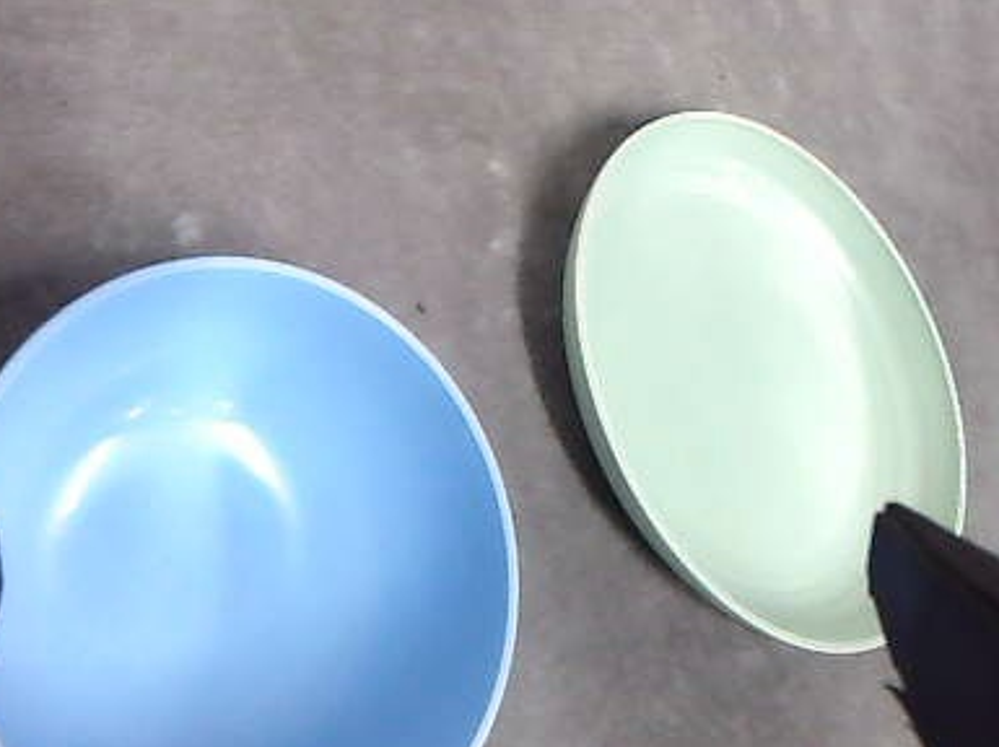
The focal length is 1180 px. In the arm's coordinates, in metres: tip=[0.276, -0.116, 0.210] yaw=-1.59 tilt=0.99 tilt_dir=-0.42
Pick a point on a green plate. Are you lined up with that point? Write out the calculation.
Green plate: at (751, 338)
Going straight down, the gripper lands at: (36, 742)
Offset right in the picture ≈ 0.251 m
Offset up in the picture ≈ 0.166 m
Picture right, in the arm's axes = (cos(yaw), sin(yaw)) = (cos(-1.59), sin(-1.59)) = (-0.019, -1.000)
Picture up, in the arm's axes = (-sin(yaw), cos(yaw)) = (1.000, -0.019)
Move = offset right * picture right + offset up * picture up = 0.251 * (-0.019, -1.000) + 0.166 * (1.000, -0.019) = (0.161, -0.254) m
Goal = tip + move = (0.276, -0.116) + (0.161, -0.254) = (0.437, -0.370) m
Distance to move = sqrt(0.161^2 + (-0.254)^2) = 0.301 m
Lined up (within 0.02 m)? 0.301 >= 0.02, so no
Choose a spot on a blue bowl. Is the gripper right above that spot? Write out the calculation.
Blue bowl: at (240, 486)
Going straight down, the gripper lands at: (36, 742)
Offset right in the picture ≈ 0.047 m
Offset up in the picture ≈ 0.069 m
Picture right, in the arm's axes = (cos(yaw), sin(yaw)) = (cos(-1.59), sin(-1.59)) = (-0.019, -1.000)
Picture up, in the arm's axes = (-sin(yaw), cos(yaw)) = (1.000, -0.019)
Move = offset right * picture right + offset up * picture up = 0.047 * (-0.019, -1.000) + 0.069 * (1.000, -0.019) = (0.068, -0.048) m
Goal = tip + move = (0.276, -0.116) + (0.068, -0.048) = (0.344, -0.164) m
Distance to move = sqrt(0.068^2 + (-0.048)^2) = 0.083 m
Lined up (within 0.02 m)? 0.083 >= 0.02, so no
